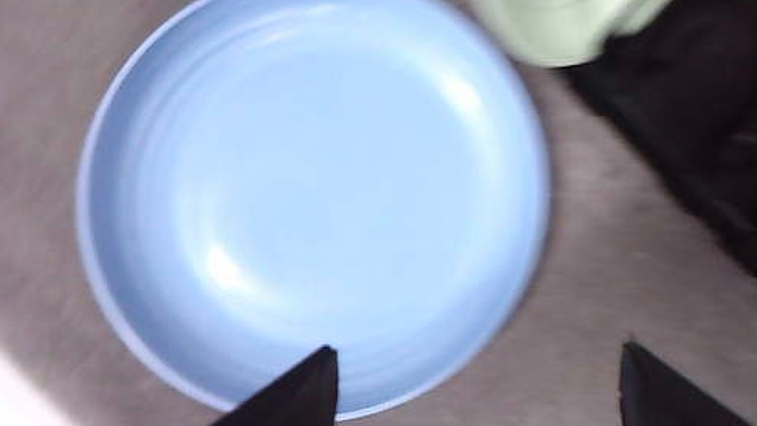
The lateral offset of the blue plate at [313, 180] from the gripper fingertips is 7.8 cm left.
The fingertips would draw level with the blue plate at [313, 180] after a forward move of 20.5 cm.
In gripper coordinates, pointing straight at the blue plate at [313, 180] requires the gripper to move down.
